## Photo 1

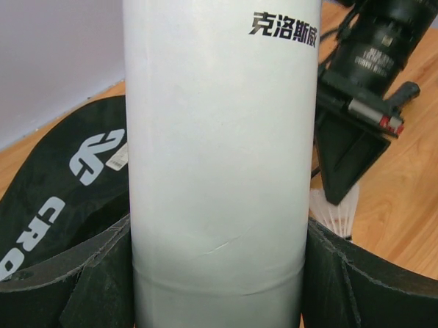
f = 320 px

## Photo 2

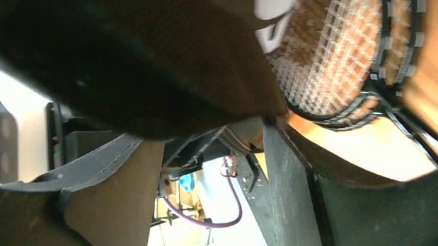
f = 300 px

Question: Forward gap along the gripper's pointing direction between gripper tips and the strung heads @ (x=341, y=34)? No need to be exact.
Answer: roughly 10 cm

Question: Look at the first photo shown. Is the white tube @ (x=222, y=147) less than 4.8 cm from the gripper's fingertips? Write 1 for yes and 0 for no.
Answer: 0

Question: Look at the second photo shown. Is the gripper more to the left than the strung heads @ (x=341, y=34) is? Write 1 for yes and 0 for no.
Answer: 1

